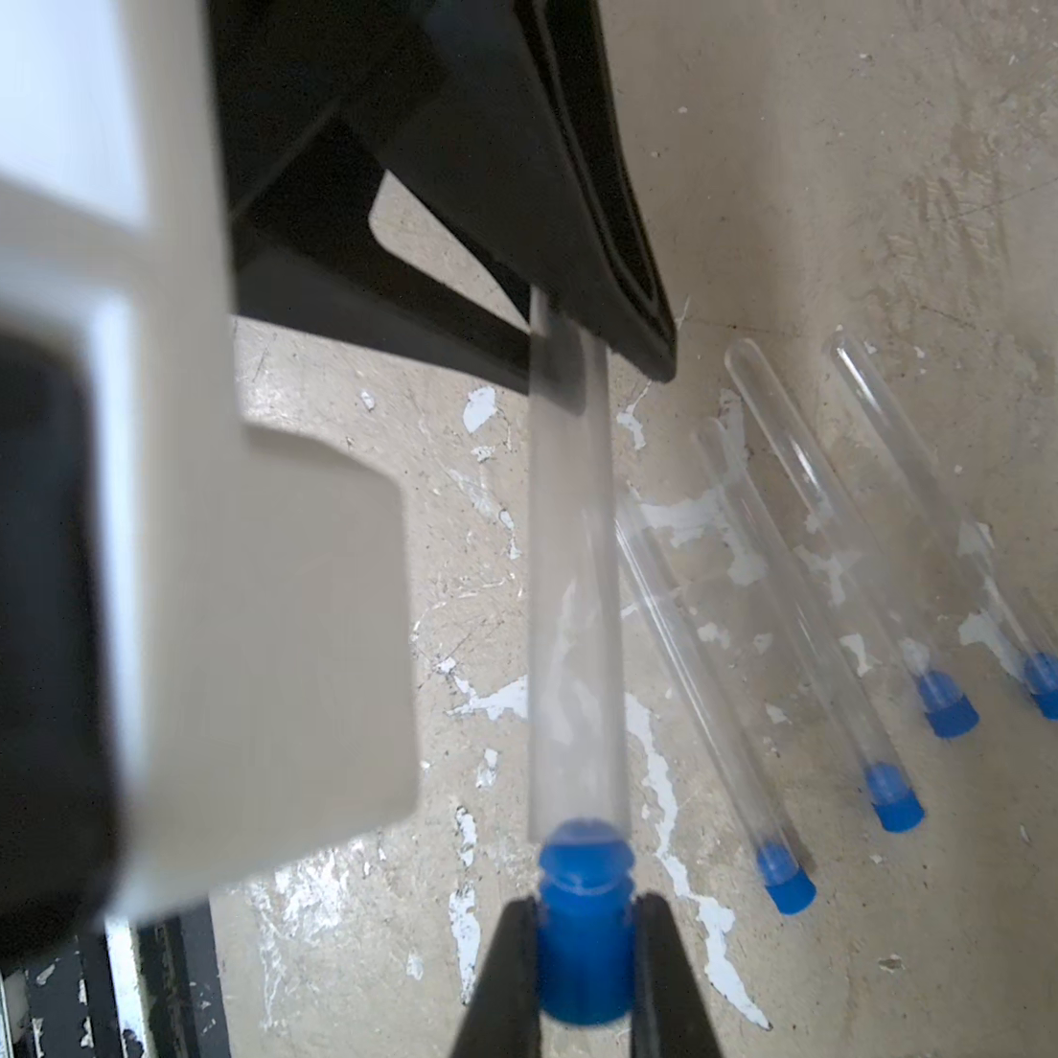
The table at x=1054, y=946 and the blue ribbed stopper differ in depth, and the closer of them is the blue ribbed stopper.
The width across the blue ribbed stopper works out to 1.3 centimeters.
